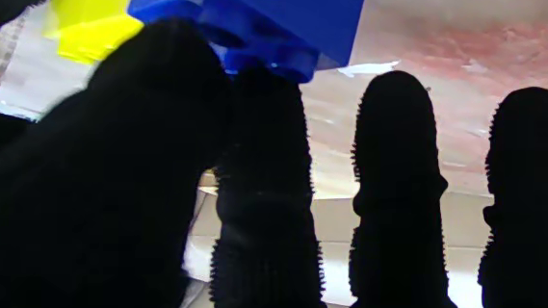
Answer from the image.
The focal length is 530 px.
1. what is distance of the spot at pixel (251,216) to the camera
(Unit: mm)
120 mm.
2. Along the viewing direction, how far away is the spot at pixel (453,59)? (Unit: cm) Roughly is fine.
19 cm.
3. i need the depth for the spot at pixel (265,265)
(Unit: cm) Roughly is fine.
12 cm.
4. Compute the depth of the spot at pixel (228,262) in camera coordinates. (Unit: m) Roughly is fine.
0.12 m.
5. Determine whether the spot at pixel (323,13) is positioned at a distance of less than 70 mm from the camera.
No.
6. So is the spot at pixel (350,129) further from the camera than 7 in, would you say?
Yes.
